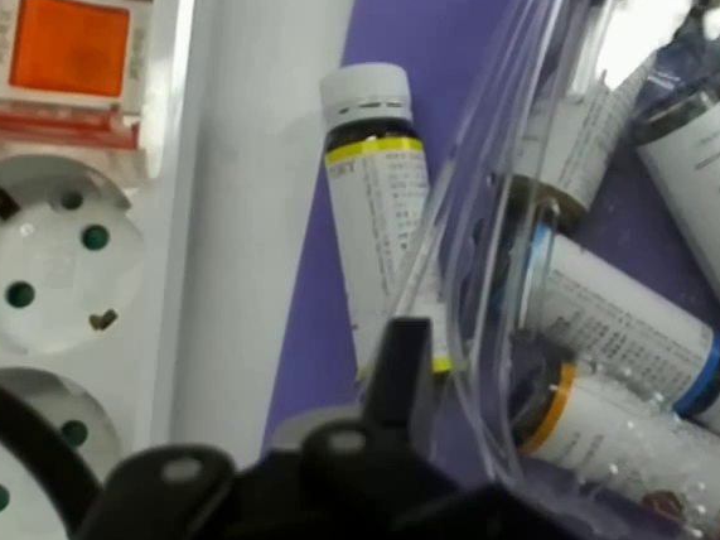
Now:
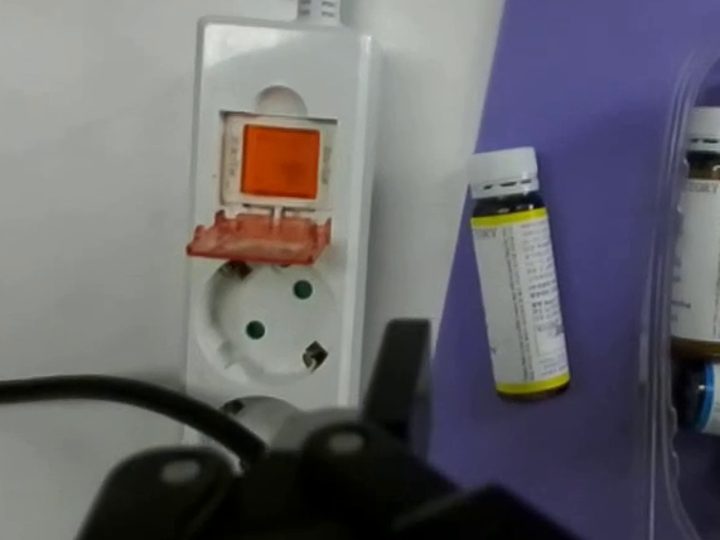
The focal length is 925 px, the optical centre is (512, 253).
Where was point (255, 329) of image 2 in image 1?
[20, 293]
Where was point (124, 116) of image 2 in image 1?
out of view
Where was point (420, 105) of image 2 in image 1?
[264, 34]
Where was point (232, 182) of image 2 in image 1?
out of view
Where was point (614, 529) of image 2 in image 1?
out of view
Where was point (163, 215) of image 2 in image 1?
out of view
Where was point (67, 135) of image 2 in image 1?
out of view
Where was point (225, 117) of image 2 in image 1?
out of view
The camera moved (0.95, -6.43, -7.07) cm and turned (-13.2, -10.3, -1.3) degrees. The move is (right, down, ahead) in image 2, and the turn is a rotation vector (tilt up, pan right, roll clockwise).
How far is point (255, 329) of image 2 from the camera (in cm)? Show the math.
In image 1: (20, 293)
Lens distortion: small
Corrected for the turn = (20, 293) rotated by (13.2, 10.3, 1.3) degrees = (212, 73)
Parallax in y = 73 - 329 = -256 px
Pixels from centre = 73 - 253 = -180 px
Depth = (focal length * move down - pixels from centre * move ahead) / parallax = (925 * (-6.43) - (-180) * (-7.07)) / (-256) = (-5947.75 - 1272.6) / (-256) = -7220.35 / (-256) = 28.2 cm
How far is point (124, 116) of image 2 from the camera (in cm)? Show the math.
In image 1: out of view, so can't triangulate
Depth: about 29.4 cm
